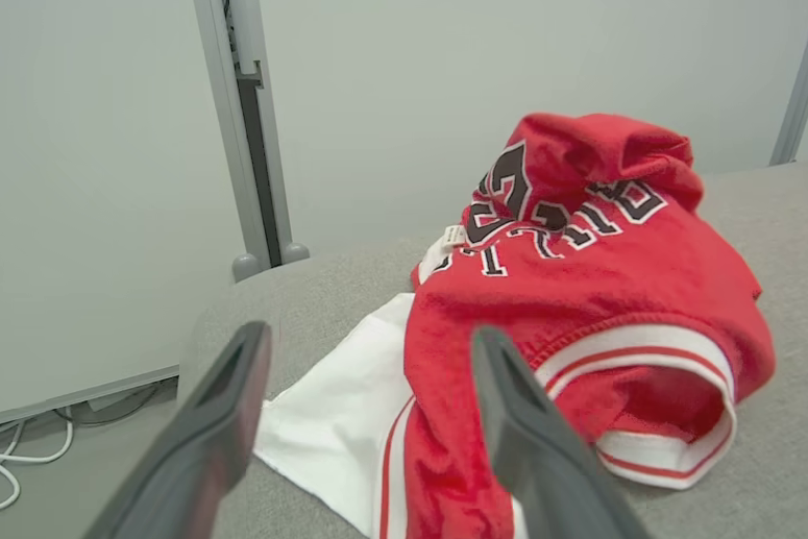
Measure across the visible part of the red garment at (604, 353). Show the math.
True size ≈ 15.5 cm
Edge pixels: (408, 322), (767, 379)
Apparent size = sqrt((767 - 408)^2 + (379 - 322)^2) = 363 px
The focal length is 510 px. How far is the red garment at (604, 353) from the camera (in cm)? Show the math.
Depth = focal length * true size / apparent size = 510 * 15.5 / 363 = 21.8 cm
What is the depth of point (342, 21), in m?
0.64
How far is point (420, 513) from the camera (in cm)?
20.1
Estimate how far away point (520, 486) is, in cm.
7.9
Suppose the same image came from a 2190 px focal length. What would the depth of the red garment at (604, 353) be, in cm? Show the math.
Depth = focal length * true size / apparent size = 2190 * 15.5 / 363 = 93.5 cm
